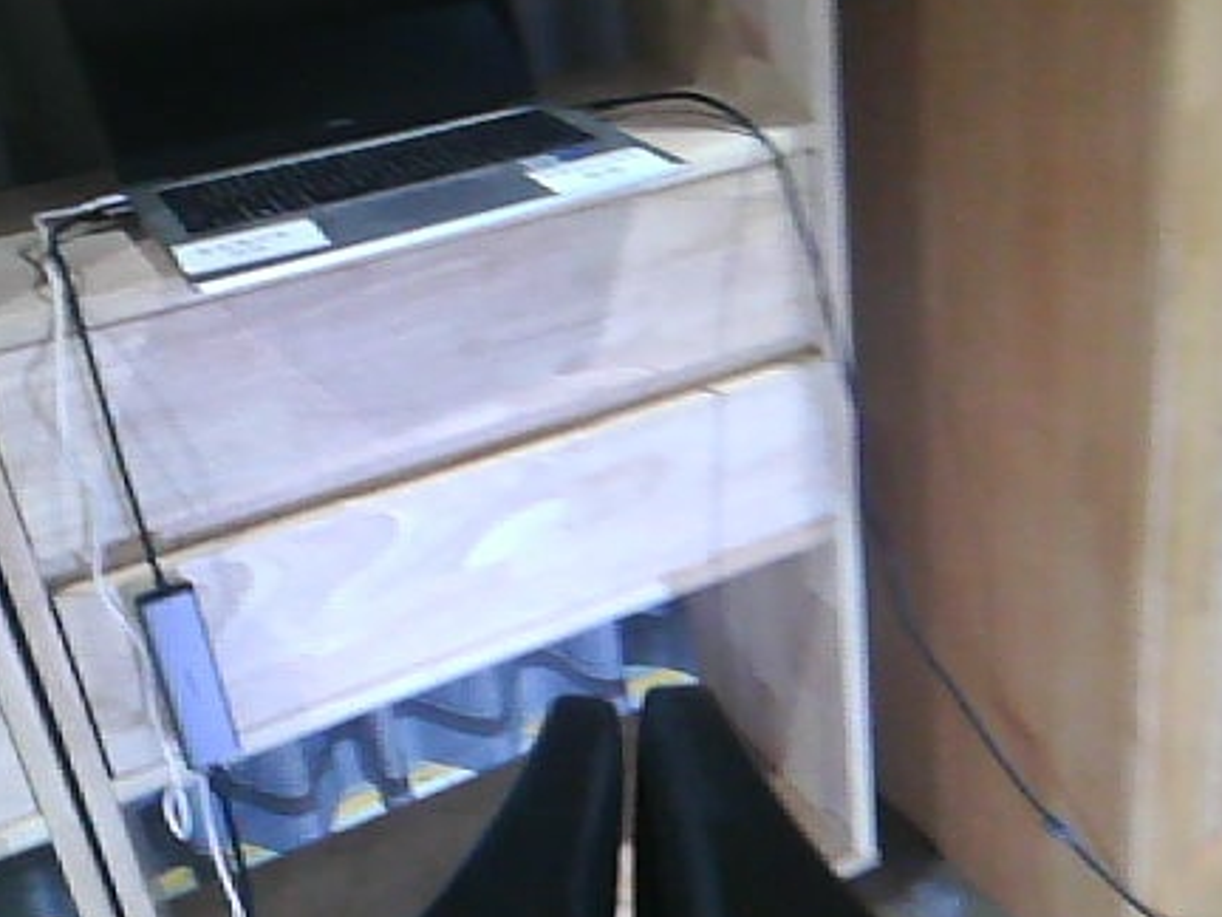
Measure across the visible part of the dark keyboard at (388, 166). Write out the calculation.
Actual size ≈ 27.5 cm
Endpoints: (172, 213), (573, 127)
Size in pixels = √((573 - 172)² + (213 - 127)²) = 410 px
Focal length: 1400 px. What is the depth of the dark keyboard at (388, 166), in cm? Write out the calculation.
Distance = focal length × actual size / size in pixels = 1400 × 27.5 / 410 = 93.9 cm
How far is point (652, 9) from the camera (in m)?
1.13
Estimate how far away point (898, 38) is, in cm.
106.0
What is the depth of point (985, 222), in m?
1.04
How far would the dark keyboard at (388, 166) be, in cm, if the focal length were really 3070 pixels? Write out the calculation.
Distance = focal length × actual size / size in pixels = 3070 × 27.5 / 410 = 205.9 cm
